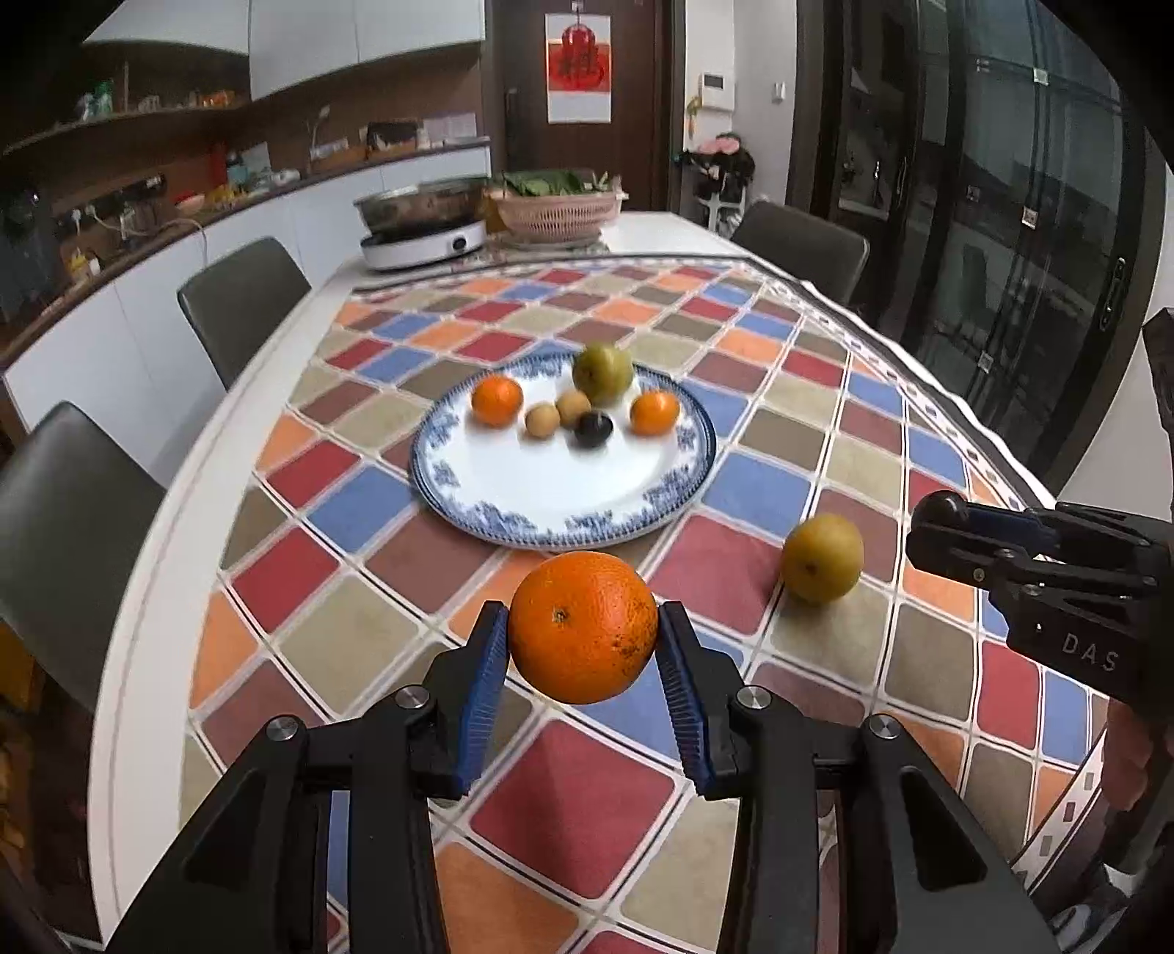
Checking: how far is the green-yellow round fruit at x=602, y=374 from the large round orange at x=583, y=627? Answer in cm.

26.7 cm

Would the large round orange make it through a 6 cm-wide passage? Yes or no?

yes

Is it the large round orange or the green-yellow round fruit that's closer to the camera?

the large round orange

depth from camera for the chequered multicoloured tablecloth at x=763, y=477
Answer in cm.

30.5 cm

